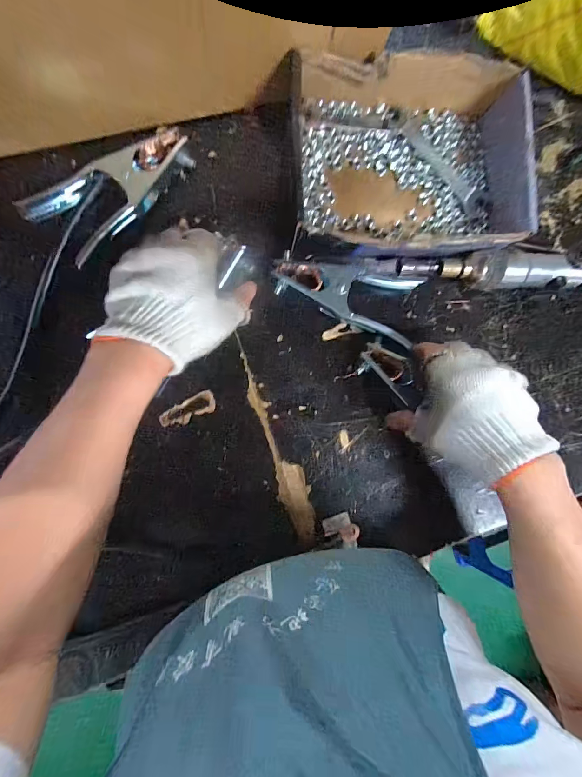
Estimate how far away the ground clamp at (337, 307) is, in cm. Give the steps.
Edge pixels: (275, 280), (411, 342)
True span ≈ 15.9 cm
Span in the image = sqrt((411 - 275)^2 + (342 - 280)^2) = 149 px
Focal length ≈ 350 px
Distance = focal length * true span / span in the image = 350 * 15.9 / 149 = 37.3 cm
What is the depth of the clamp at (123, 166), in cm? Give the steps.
Edge pixels: (29, 222), (187, 137)
True span ≈ 17.3 cm
Span in the image = sqrt((187 - 29)^2 + (222 - 137)^2) = 179 px
Distance = focal length * true span / span in the image = 350 * 17.3 / 179 = 33.8 cm
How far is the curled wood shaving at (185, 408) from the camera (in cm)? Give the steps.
Edge pixels: (159, 423), (214, 398)
True span ≈ 6.2 cm
Span in the image = sqrt((214 - 159)^2 + (423 - 398)^2) = 60 px
Distance = focal length * true span / span in the image = 350 * 6.2 / 60 = 36.2 cm
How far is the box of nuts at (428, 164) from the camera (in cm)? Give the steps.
Edge pixels: (293, 152), (534, 152)
True span ≈ 25.4 cm
Span in the image = 534 - 293 = 241 px
Distance = focal length * true span / span in the image = 350 * 25.4 / 241 = 36.9 cm
